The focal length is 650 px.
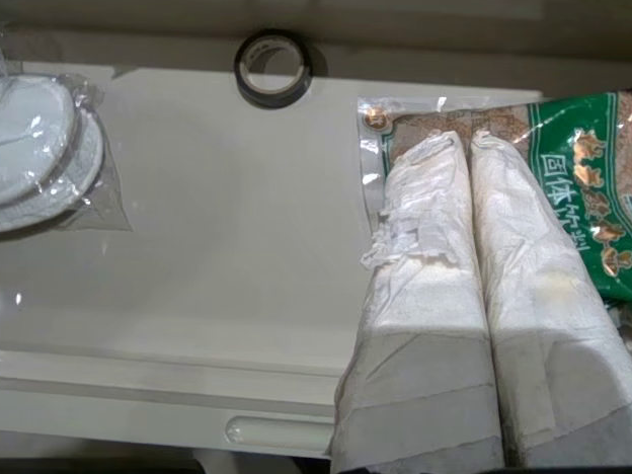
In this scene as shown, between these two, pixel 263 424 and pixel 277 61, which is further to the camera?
pixel 277 61

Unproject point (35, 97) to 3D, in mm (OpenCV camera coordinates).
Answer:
(-215, -109, 531)

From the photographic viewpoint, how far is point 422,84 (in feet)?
1.725

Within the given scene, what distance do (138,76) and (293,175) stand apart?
16.2cm

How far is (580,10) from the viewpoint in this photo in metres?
0.424

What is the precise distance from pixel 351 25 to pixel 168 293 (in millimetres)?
254

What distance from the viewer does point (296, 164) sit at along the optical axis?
0.531 m

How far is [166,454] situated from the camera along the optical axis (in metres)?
0.648

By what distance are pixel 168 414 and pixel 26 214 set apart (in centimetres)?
28.4

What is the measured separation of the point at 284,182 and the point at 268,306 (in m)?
0.099

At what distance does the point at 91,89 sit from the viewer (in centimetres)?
57.2

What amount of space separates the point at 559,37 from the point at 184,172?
31.8cm

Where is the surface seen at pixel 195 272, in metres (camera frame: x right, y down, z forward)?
(-0.091, 0.028, 0.529)

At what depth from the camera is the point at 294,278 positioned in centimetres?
51.6

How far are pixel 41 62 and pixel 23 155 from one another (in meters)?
0.110

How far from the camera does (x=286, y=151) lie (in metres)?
0.535

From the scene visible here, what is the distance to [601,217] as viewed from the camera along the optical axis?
0.433m

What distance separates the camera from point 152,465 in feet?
2.126

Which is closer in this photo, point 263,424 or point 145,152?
point 263,424

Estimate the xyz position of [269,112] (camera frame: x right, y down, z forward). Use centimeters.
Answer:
(-3.6, -10.3, 54.3)
